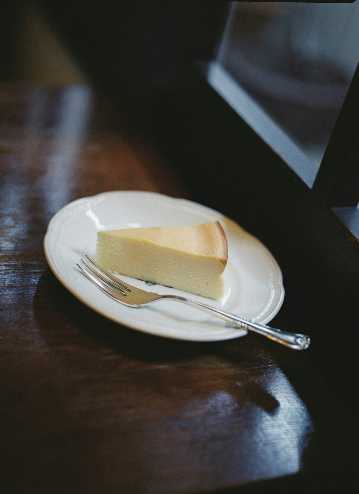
Q1. Would you mind estimating how wide the slice of cheesecake at pixel (168,256) is (cm)? A rough figure will do.
A1. My estimate is 5 centimeters.

Q2. At what distance from the camera does the silver fork at pixel (150,297) appear (cm)? A rough figure will do.
A2. That's 44 centimeters.

Q3. Counting whichever dimension is longest, which is bigger, the slice of cheesecake at pixel (168,256) or the silver fork at pixel (150,297)?
A3. The silver fork is bigger in reality.

Q4. How long is the fork handle at pixel (250,324) from one end to the other (cm)? A rough figure will do.
A4. around 10 centimeters

Q5. Distance of the fork handle at pixel (250,324) from the lens (cm)? A rough figure will do.
A5. Around 42 centimeters.

Q6. Tell me the distance from the camera to the slice of cheesecake at pixel (168,256). Give it in cm. A rough figure will do.
A6. I'd estimate 47 centimeters.

